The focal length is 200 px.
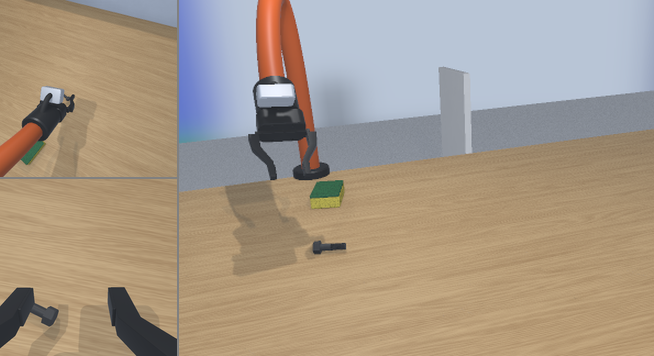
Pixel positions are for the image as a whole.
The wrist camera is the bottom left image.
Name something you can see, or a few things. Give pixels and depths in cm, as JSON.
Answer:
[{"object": "bolt", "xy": [45, 314], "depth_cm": 22.1}]

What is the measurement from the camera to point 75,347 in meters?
0.224

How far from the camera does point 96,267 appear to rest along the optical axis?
27.9 centimetres

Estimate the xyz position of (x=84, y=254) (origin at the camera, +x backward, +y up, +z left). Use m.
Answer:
(-0.289, 0.018, 0.005)

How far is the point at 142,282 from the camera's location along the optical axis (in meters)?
0.275

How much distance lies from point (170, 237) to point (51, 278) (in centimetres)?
20.0

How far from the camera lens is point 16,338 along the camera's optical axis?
0.223m

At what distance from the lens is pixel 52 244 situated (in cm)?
29.2

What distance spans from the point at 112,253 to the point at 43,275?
10.5 cm

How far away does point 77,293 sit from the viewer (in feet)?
0.844

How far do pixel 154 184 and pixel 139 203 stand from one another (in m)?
0.068

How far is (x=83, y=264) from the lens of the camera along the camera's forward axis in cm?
28.0

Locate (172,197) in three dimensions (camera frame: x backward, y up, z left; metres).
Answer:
(-0.373, 0.130, -0.157)

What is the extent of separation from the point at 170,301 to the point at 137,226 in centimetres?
13.1

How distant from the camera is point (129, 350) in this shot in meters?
0.228
